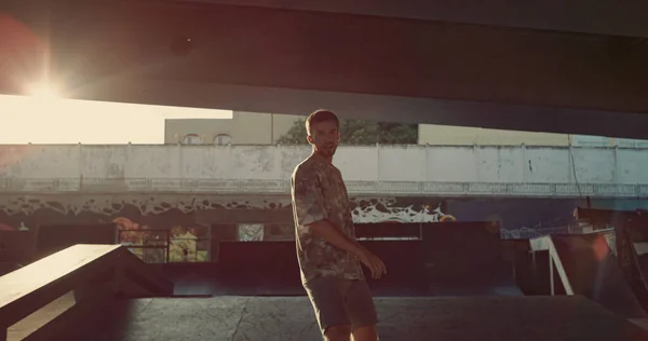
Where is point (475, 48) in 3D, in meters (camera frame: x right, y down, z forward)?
(2.29, -1.85, 9.40)

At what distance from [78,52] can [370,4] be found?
15.1 ft

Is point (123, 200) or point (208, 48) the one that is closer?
point (208, 48)

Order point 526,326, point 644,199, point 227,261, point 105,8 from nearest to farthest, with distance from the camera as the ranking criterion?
point 526,326 → point 105,8 → point 227,261 → point 644,199

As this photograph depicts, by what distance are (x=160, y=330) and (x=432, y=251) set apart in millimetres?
6448

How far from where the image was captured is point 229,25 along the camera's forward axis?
9.16 meters

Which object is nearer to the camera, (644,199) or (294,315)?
(294,315)

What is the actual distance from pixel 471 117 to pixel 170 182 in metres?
17.7

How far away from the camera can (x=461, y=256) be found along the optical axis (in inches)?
436

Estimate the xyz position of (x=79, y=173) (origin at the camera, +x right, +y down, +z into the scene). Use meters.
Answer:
(-10.21, 0.11, 26.00)

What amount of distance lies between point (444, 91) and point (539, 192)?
17716mm

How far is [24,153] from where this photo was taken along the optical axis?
26.1 metres

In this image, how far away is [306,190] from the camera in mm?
3430

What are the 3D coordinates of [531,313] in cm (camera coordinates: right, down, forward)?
(207, 142, 620)

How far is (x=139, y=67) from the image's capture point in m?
9.28

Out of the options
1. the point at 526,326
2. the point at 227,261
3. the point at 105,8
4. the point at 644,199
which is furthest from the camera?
the point at 644,199

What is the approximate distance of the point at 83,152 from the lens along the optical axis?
85.8 ft

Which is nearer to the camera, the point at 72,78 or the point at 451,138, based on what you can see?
the point at 72,78

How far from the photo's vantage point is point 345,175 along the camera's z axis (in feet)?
84.8

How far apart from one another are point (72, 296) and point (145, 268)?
1.28 m

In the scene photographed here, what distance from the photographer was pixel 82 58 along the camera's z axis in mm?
9117

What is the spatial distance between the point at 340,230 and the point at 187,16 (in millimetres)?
6492

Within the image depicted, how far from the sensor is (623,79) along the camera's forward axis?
9.62m
